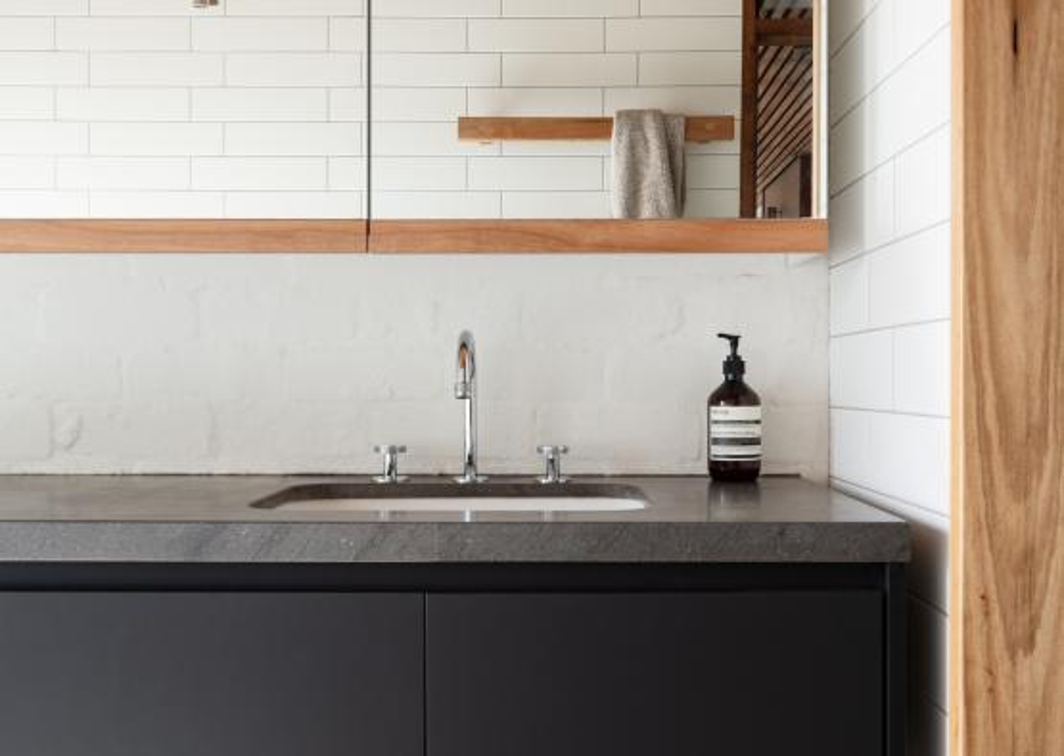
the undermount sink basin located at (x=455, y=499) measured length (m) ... 0.53
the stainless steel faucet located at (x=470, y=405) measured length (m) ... 0.21
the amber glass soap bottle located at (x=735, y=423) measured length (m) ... 0.20
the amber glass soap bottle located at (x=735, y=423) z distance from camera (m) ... 2.07
